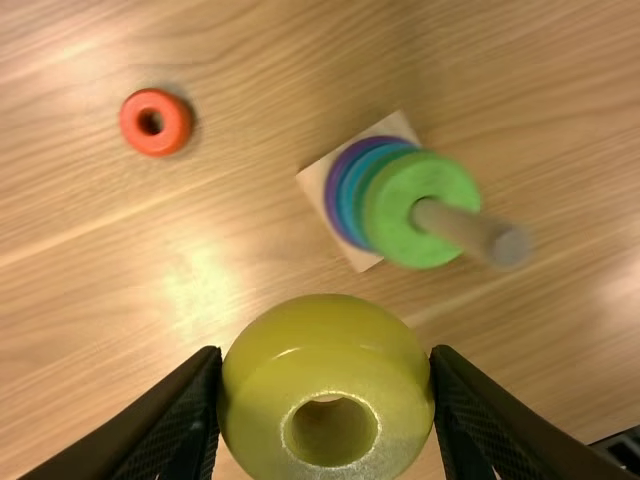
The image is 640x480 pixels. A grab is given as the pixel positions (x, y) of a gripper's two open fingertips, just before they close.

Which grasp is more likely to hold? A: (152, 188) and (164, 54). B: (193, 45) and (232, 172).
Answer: A

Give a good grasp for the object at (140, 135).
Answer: [[153, 171], [167, 74]]

